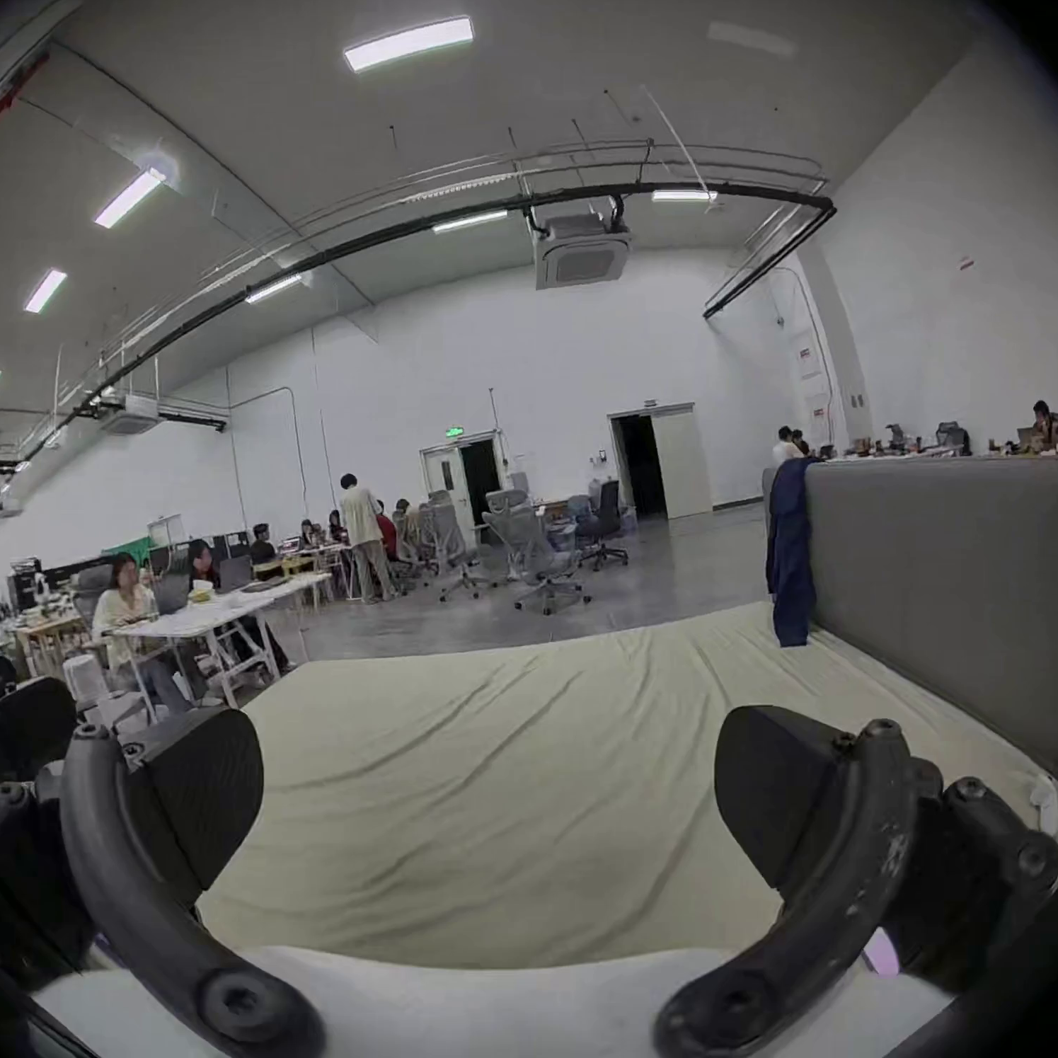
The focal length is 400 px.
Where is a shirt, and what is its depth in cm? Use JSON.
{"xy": [357, 501], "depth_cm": 491.7}
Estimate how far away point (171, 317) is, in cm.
503.1
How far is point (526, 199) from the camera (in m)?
2.983
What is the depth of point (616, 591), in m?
3.564
